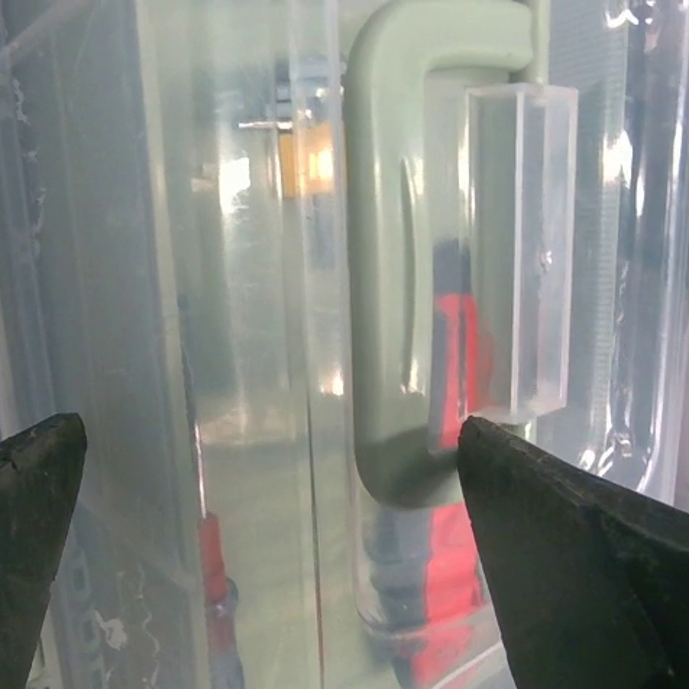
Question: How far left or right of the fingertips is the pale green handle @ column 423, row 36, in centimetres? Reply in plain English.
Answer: With respect to the gripper tips, the lateral displacement of the pale green handle @ column 423, row 36 is 3.2 cm to the right.

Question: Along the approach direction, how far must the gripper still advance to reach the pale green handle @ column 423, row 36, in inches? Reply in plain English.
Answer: Only counting the approach direction, the pale green handle @ column 423, row 36 is forward of the fingertip plane by 1.9 in.

